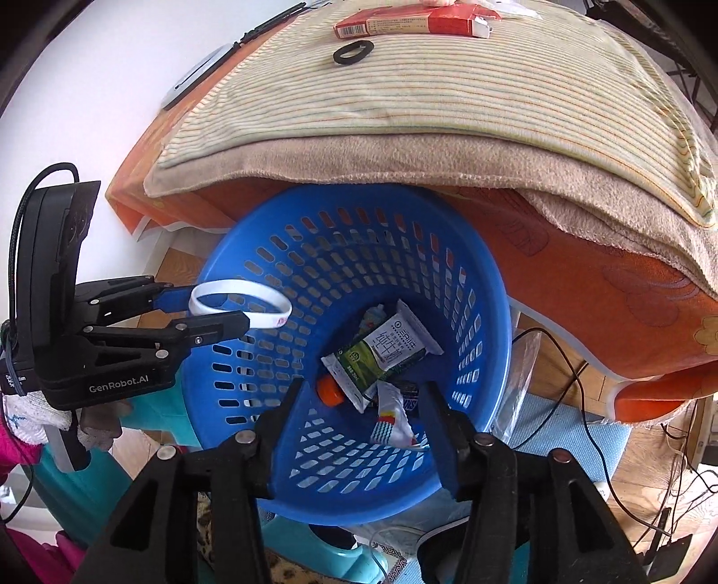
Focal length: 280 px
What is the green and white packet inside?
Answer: A blue plastic basket
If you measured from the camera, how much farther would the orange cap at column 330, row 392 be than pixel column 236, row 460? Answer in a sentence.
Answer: My estimate is 314 mm.
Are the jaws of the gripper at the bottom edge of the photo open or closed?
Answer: Open
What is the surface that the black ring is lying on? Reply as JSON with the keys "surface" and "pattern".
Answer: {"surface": "cloth", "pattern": "striped"}
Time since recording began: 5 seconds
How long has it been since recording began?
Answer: 5 seconds
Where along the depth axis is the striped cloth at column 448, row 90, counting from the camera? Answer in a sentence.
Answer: It's 115 mm away.
